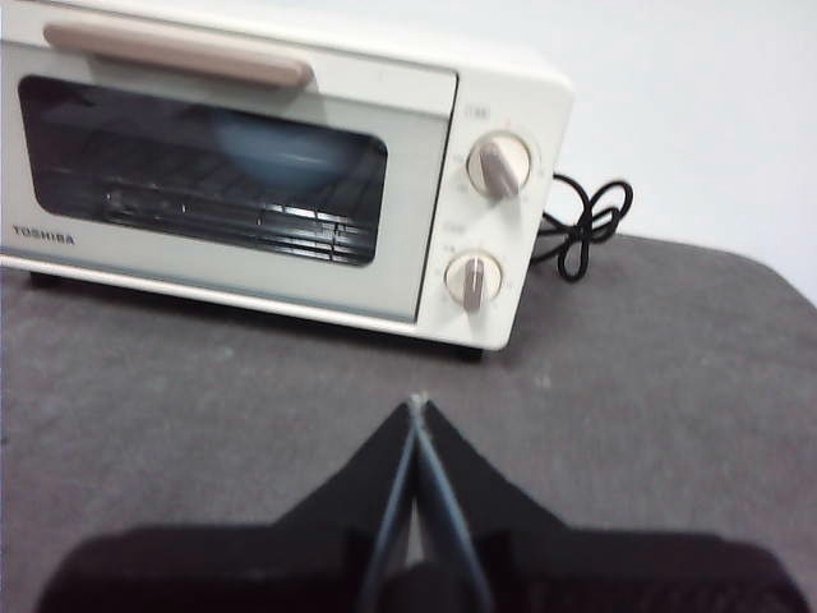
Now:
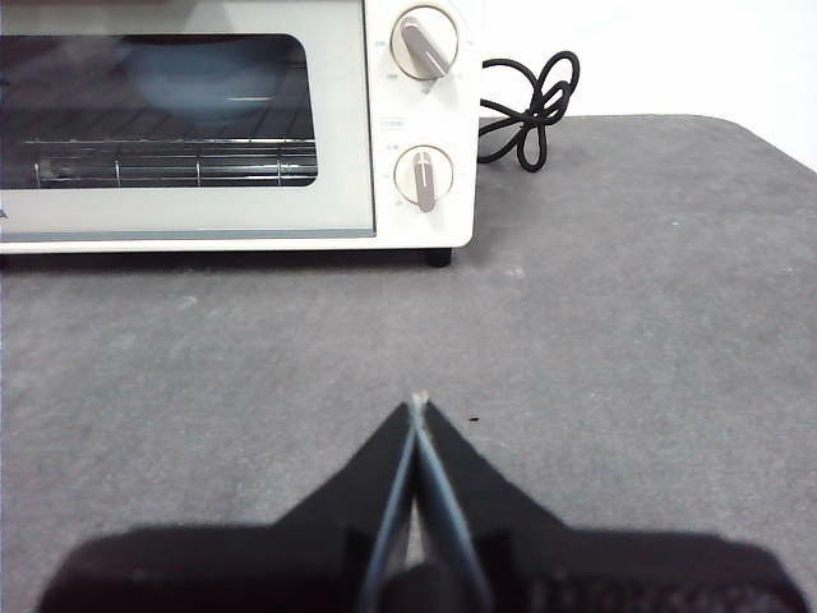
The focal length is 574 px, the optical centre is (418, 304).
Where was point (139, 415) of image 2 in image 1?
[159, 464]
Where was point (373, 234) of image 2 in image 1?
[413, 322]
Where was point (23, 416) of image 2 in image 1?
[48, 443]
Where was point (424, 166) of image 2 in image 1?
[476, 271]
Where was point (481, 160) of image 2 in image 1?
hidden
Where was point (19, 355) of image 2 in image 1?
[55, 379]
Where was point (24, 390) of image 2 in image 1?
[54, 416]
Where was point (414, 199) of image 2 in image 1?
[460, 299]
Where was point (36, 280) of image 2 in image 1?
[84, 305]
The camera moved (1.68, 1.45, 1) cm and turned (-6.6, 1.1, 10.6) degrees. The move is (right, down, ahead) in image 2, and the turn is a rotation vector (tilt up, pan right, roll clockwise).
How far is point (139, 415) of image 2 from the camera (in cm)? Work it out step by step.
Same point in image 1: (159, 464)
Lens distortion: small
Without the rotation = (159, 464) rotated by (6.6, -1.1, -10.6) degrees = (181, 440)
Shift in x = 181 − 139 = 42 px
Pixels from centre = 181 − 418 = -237 px
Depth = (focal length × move right − pixels from centre × move ahead) / shift = (574 × 1.68 − (-237) × 1) / 42 = (964.32 − (-237)) / 42 = 1201.32 / 42 = 28.6 cm
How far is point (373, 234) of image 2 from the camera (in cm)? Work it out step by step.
Same point in image 1: (413, 322)
Lens distortion: small
Without the rotation = (413, 322) rotated by (6.6, -1.1, -10.6) degrees = (399, 258)
Shift in x = 399 − 373 = 26 px
Pixels from centre = 399 − 418 = -19 px
Depth = (focal length × move right − pixels from centre × move ahead) / shift = (574 × 1.68 − (-19) × 1) / 26 = (964.32 − (-19)) / 26 = 983.32 / 26 = 37.8 cm
